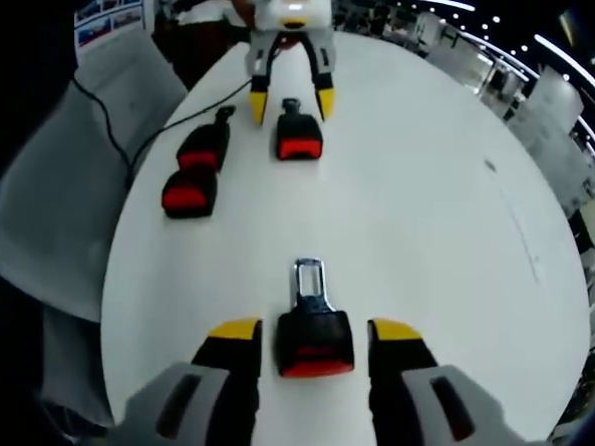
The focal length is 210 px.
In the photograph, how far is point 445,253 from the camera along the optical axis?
0.600ft

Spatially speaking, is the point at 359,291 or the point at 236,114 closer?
the point at 359,291

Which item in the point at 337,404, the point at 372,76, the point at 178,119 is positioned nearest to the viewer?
the point at 337,404

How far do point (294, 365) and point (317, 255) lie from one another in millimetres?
92

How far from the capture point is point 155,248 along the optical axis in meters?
0.168

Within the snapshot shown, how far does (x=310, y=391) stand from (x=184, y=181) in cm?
19.9

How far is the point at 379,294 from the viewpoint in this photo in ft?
0.525

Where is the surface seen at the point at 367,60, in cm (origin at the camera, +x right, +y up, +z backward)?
(23.4, 56.5, -54.5)

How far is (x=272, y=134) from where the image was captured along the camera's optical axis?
255mm

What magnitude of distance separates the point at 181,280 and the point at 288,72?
0.460 meters

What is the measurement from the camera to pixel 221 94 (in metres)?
0.322

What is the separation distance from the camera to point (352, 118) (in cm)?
29.3

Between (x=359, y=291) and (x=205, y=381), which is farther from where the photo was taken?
(x=359, y=291)

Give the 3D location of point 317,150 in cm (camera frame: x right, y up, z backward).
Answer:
(2.1, 7.8, -21.8)

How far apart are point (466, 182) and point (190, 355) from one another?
0.398 meters

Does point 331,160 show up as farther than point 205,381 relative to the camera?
Yes

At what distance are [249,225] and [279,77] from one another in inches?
14.18

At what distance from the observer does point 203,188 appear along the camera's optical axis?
168mm

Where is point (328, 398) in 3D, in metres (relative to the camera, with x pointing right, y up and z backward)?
(0.021, -0.129, -0.115)

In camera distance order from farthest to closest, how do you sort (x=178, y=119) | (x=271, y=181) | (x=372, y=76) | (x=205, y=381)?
(x=372, y=76) → (x=178, y=119) → (x=271, y=181) → (x=205, y=381)

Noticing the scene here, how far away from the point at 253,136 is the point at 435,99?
1.754 ft

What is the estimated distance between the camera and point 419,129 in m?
0.307

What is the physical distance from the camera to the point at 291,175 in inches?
8.64
